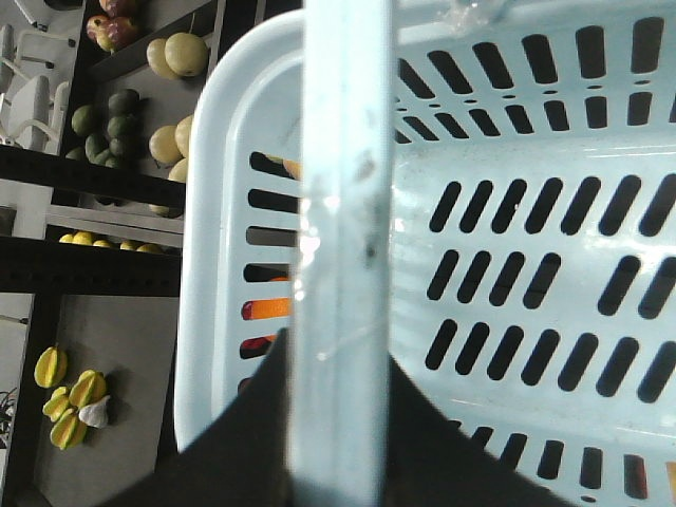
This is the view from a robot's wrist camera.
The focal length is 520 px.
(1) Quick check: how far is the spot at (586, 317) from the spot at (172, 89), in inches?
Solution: Measured point to point, the spot at (586, 317) and the spot at (172, 89) are 41.8 inches apart.
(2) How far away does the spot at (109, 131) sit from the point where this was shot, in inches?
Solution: The image puts the spot at (109, 131) at a depth of 49.0 inches.
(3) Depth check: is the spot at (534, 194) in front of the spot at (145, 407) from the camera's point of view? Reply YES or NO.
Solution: YES
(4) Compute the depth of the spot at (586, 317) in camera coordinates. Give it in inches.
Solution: From the viewpoint of this photo, the spot at (586, 317) is 10.6 inches away.
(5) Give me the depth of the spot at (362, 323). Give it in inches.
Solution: The distance between the lens and the spot at (362, 323) is 3.0 inches.
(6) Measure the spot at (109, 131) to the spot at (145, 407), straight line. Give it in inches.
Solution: The distance separating the spot at (109, 131) and the spot at (145, 407) is roughly 25.0 inches.
